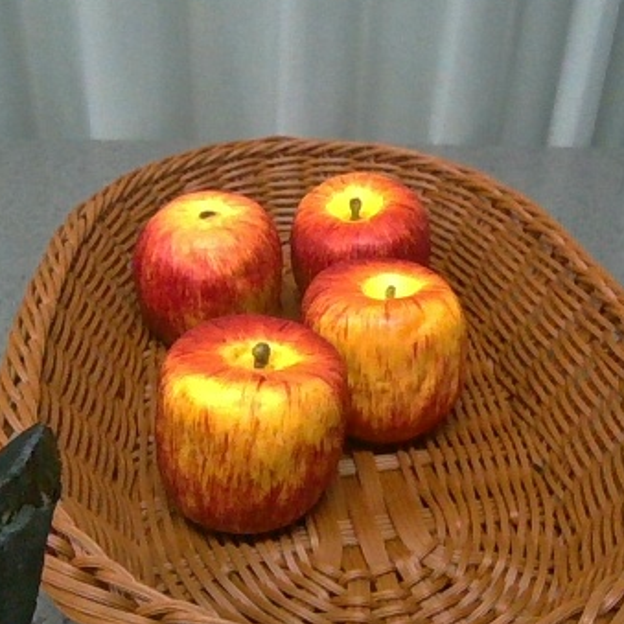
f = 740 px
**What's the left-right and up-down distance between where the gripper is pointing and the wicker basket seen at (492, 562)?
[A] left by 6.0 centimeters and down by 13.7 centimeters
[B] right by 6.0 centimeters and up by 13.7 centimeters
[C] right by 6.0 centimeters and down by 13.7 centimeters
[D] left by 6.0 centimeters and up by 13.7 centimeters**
C

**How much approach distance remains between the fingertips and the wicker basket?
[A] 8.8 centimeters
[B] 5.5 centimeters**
A

